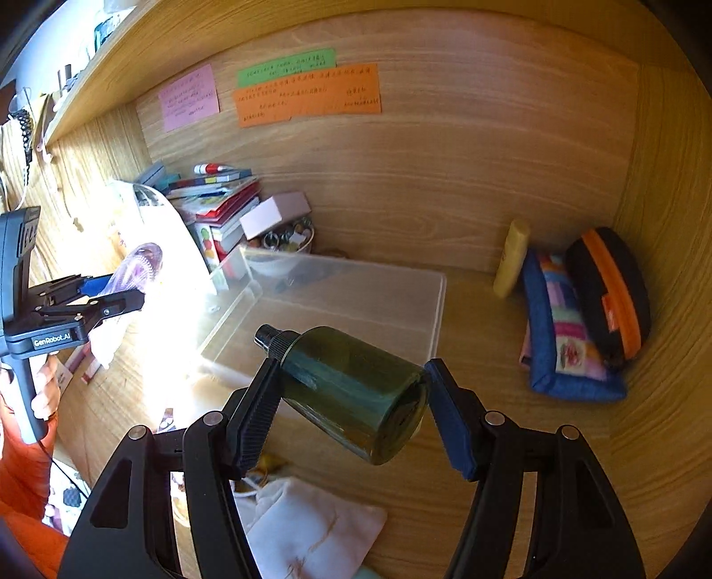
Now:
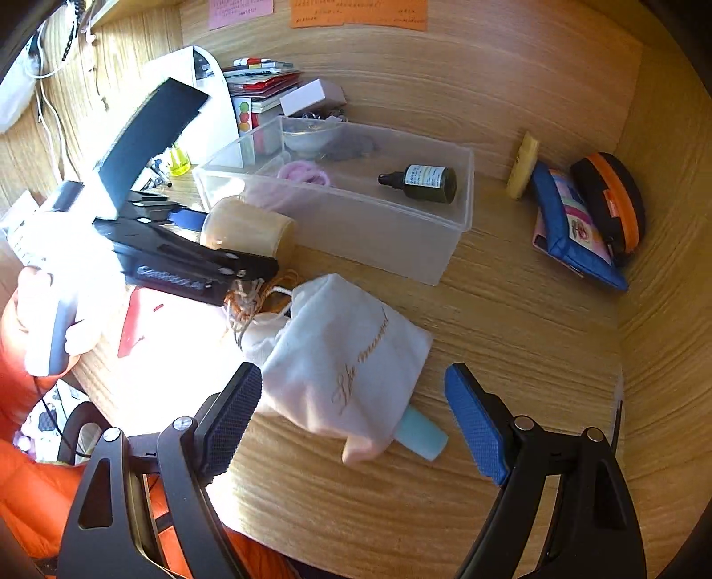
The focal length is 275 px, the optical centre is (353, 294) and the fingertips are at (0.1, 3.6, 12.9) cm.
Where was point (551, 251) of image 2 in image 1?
[534, 387]
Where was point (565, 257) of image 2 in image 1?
[550, 392]
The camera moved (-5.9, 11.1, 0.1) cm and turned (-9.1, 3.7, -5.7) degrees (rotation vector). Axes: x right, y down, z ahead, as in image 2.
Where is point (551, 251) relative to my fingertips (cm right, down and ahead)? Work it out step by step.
Match in image 1: (534, 387)
Lens distortion: too large to triangulate
Depth ≈ 22.6 cm
Right of the camera ≈ 20.3 cm
Down from the camera ≈ -4.4 cm
Offset = (right, down, depth) − fingertips = (20.3, -4.4, 22.6) − (0.1, 3.6, 12.9) = (20.2, -8.0, 9.7) cm
Between the fingers? no
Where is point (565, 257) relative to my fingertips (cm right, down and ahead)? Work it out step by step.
Match in image 1: (550, 392)
Lens distortion: too large to triangulate
Depth ≈ 21.7 cm
Right of the camera ≈ 21.7 cm
Down from the camera ≈ -3.8 cm
Offset = (right, down, depth) − fingertips = (21.7, -3.8, 21.7) − (0.1, 3.6, 12.9) = (21.6, -7.4, 8.8) cm
Between the fingers? no
